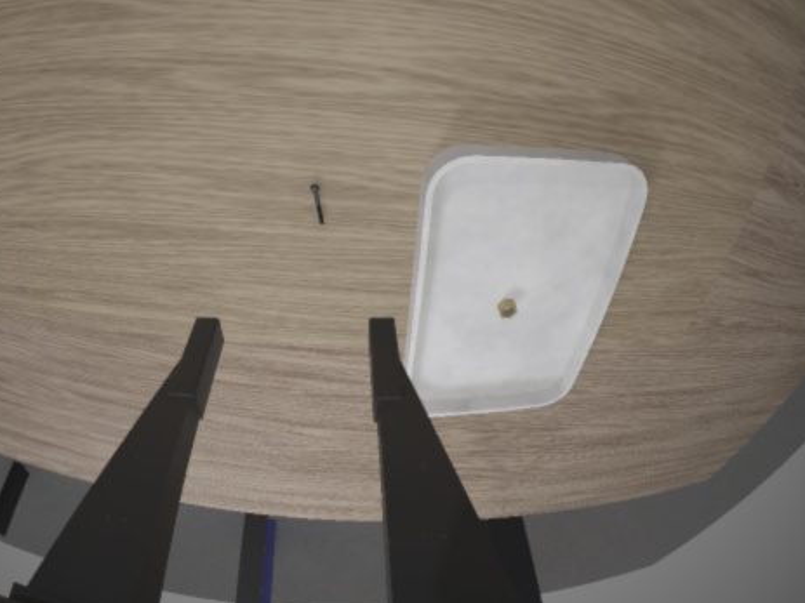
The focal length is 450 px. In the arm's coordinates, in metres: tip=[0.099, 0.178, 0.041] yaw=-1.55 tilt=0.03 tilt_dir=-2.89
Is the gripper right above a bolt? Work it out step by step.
Bolt: pixel (317, 202)
Where the gripper would land: (310, 188)
Error right in the picture ≈ 0.003 m
Error up in the picture ≈ -0.008 m
Picture right, in the arm's axes = (cos(yaw), sin(yaw)) = (cos(-1.55), sin(-1.55)) = (0.021, -1.000)
Picture up, in the arm's axes = (-sin(yaw), cos(yaw)) = (1.000, 0.021)
Move = error right * picture right + error up * picture up = 0.003 * (0.021, -1.000) + (-0.008) * (1.000, 0.021) = (-0.008, -0.003) m
Goal = tip + move = (0.099, 0.178) + (-0.008, -0.003) = (0.091, 0.175) m
Length of the move = sqrt((-0.008)^2 + (-0.003)^2) = 0.009 m
Lined up (within 0.02 m)? 0.009 < 0.02, so yes
